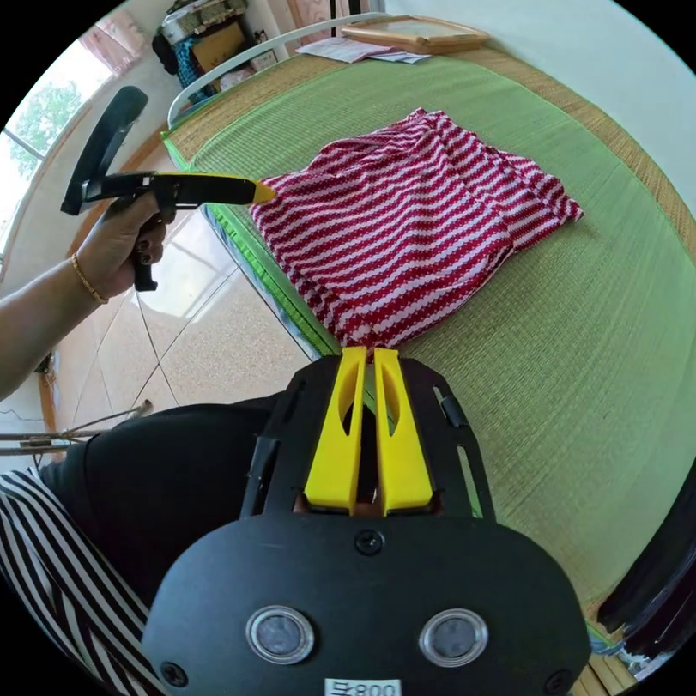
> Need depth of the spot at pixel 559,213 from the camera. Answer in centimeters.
Maybe 27.9 cm.
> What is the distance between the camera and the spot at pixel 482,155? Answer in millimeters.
I'd estimate 321 mm.
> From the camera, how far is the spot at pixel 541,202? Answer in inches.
I'd say 11.2 in.
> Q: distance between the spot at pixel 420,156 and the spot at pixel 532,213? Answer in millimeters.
Around 223 mm, point to point.
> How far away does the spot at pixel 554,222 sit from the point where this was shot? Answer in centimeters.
Looks like 28.6 cm.
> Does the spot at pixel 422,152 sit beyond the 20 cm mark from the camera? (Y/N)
Y.
